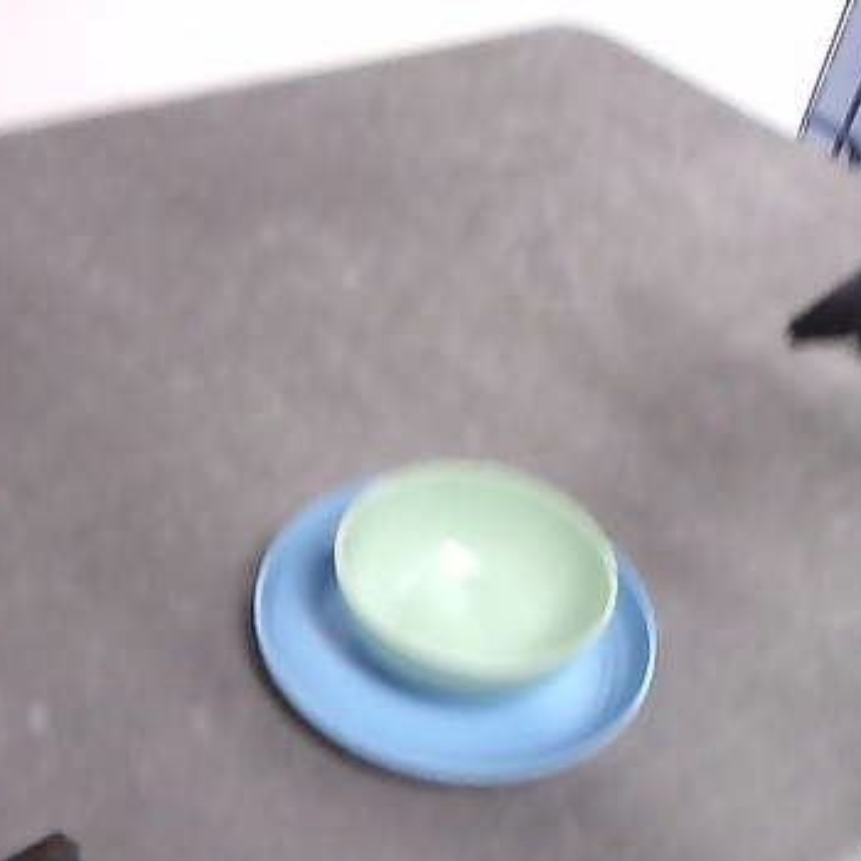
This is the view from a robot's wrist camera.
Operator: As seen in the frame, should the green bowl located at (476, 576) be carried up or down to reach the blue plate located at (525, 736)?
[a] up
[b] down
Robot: [b]
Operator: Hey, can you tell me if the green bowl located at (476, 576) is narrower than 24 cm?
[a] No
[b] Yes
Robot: [b]
